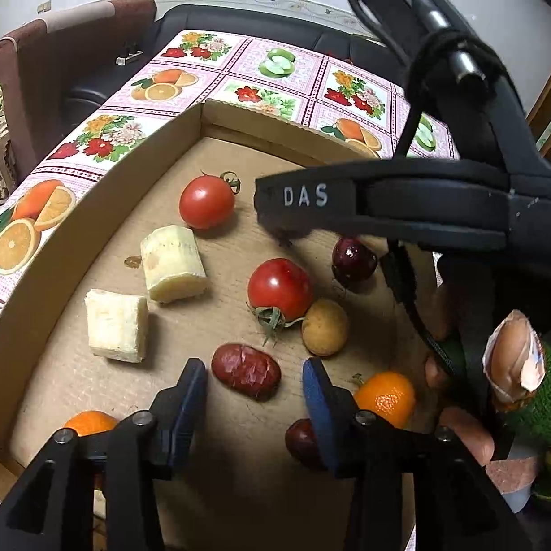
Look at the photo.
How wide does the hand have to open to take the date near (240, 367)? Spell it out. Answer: two centimetres
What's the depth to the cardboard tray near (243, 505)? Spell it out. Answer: ten centimetres
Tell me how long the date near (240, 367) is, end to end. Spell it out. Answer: three centimetres
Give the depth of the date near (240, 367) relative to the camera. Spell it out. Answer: twelve centimetres
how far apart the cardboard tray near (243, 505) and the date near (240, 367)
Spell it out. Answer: seven centimetres
